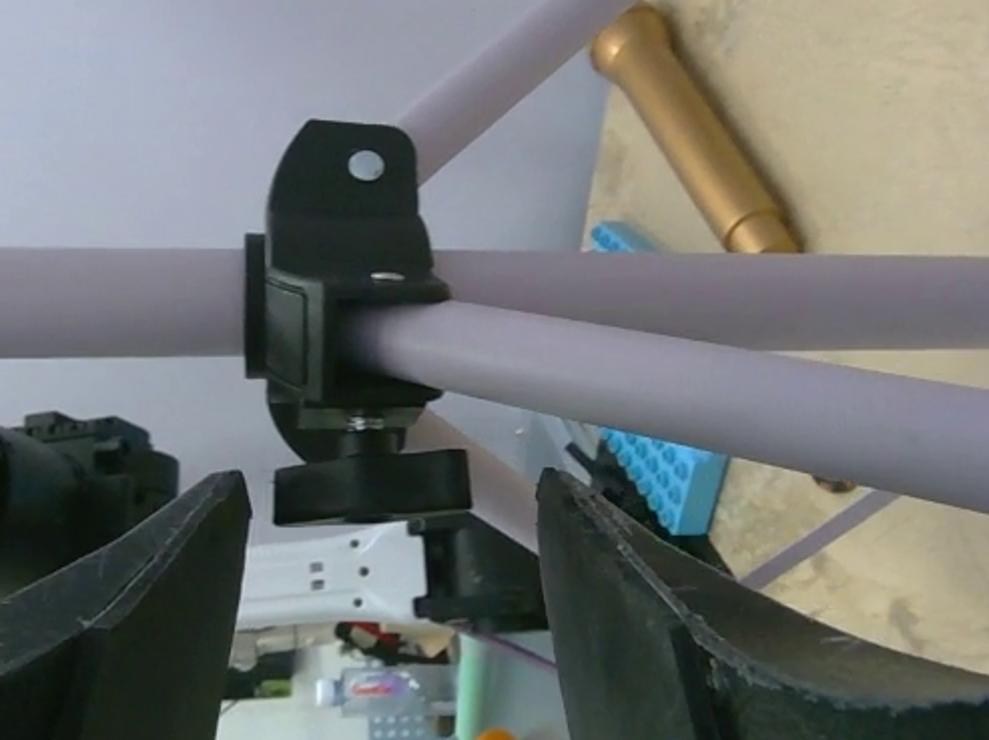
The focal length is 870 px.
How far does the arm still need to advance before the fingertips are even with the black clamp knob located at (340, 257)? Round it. 3 centimeters.
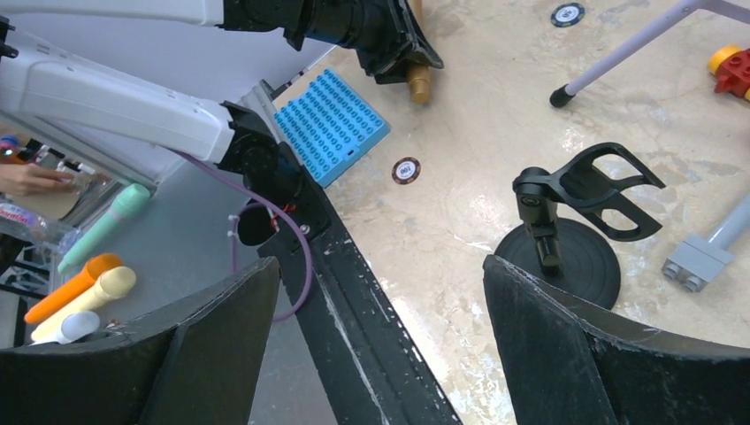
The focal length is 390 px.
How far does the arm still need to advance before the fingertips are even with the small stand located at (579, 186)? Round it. 8 centimeters.
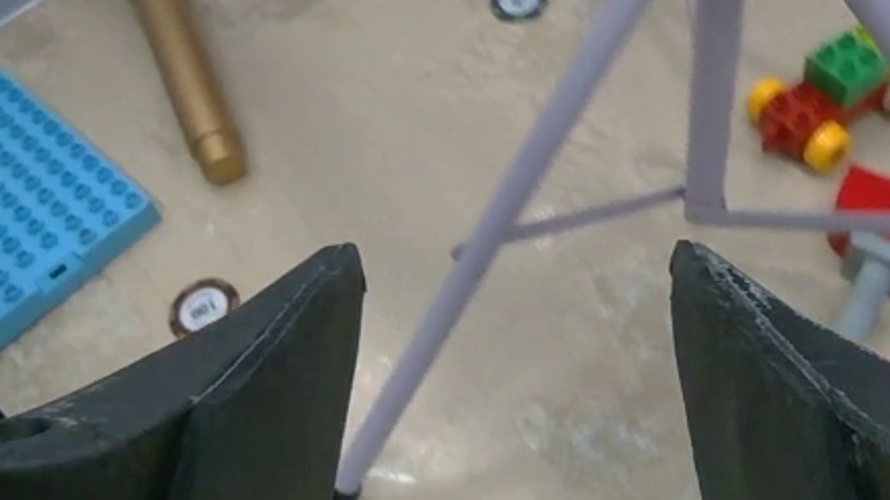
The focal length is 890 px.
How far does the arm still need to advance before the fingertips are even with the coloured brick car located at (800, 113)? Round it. 28 centimeters.
